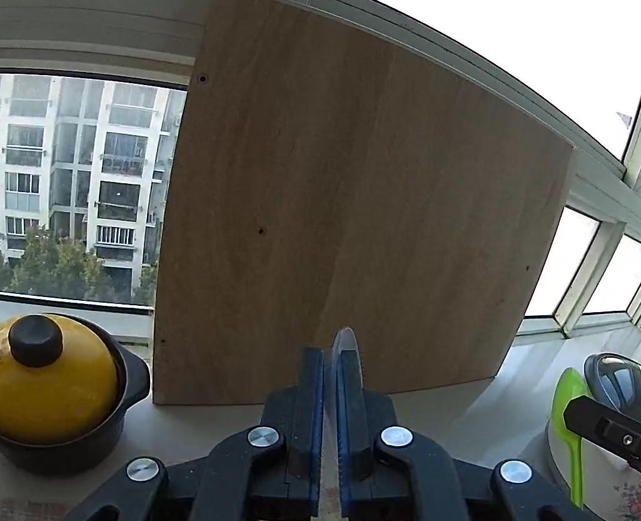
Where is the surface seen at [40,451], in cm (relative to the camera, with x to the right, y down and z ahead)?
(-21.3, 14.4, 20.8)

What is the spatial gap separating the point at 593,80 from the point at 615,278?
75.6 cm

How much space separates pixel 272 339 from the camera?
39.7cm

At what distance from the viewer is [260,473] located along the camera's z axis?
0.072 meters

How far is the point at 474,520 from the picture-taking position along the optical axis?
6.4 centimetres

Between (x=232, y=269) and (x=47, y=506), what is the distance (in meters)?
0.286

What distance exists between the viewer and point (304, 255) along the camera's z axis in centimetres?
37.4

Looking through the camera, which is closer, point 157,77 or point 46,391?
point 46,391

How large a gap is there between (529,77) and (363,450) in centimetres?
65.6

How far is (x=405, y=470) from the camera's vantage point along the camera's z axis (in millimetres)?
70

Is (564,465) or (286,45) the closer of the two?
(286,45)

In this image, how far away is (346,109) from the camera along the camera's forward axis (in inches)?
13.12

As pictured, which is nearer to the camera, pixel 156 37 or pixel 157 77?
pixel 156 37

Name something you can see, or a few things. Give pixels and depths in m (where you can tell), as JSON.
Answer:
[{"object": "yellow-lidded pot", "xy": [42, 381], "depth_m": 0.234}, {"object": "translucent white spoon", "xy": [343, 343]}]

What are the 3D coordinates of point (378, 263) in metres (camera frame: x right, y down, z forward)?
(0.063, 0.003, 0.413)

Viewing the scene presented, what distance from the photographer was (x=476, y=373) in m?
0.582

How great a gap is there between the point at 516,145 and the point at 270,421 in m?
0.471

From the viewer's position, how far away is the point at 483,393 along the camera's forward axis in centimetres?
56.0
